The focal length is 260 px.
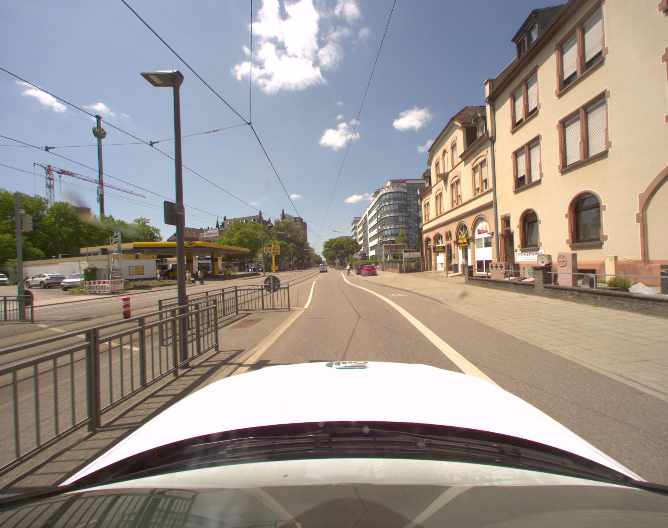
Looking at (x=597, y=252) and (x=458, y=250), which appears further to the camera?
(x=458, y=250)

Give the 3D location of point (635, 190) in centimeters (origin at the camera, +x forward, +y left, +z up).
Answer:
(821, -998, 241)

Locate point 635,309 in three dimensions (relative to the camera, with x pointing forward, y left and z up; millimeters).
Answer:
(5745, -6971, -1044)

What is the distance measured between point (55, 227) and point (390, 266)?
71.1 meters

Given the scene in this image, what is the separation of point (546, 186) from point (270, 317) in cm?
1371

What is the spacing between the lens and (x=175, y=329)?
12.5ft

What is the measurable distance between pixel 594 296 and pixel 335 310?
282 inches

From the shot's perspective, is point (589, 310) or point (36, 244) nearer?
point (589, 310)

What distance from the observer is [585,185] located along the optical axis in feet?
32.8

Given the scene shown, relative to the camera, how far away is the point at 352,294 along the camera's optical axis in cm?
1295

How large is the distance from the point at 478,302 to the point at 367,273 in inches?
996

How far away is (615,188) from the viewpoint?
8.86 metres

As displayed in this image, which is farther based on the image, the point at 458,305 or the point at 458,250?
the point at 458,250

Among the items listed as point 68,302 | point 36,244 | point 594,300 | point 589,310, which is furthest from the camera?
point 36,244

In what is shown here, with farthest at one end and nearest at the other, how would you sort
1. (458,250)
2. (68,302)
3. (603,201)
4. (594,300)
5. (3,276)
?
(3,276)
(458,250)
(68,302)
(603,201)
(594,300)

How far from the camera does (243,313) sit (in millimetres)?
8842

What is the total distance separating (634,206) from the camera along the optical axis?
830 centimetres

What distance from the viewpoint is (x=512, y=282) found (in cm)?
1022

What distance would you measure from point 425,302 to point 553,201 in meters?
8.09

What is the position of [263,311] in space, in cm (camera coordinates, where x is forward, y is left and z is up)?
(899, 237, -158)

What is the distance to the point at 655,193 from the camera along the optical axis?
7.73 metres

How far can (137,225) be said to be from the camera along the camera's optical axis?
7353 cm

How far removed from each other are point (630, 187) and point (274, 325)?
12.3 meters
